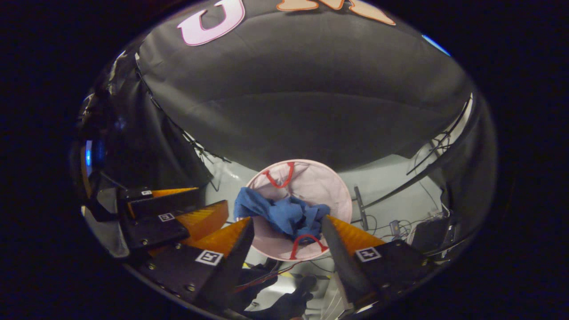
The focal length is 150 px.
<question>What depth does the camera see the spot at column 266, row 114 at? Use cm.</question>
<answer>~49.5 cm</answer>
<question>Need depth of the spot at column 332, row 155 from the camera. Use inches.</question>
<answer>~25.2 in</answer>
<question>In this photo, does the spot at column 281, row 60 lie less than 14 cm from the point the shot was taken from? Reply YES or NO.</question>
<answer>NO</answer>
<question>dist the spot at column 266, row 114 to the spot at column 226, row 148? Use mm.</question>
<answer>~378 mm</answer>
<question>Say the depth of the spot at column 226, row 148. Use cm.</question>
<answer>~74.3 cm</answer>
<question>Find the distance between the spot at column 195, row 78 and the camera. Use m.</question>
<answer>~0.360 m</answer>
